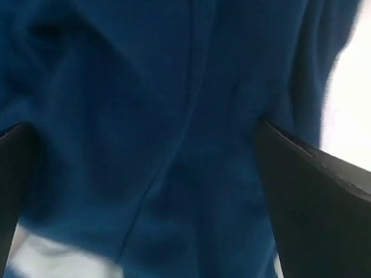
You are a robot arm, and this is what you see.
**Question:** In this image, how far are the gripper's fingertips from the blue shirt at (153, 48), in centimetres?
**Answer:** 3.6

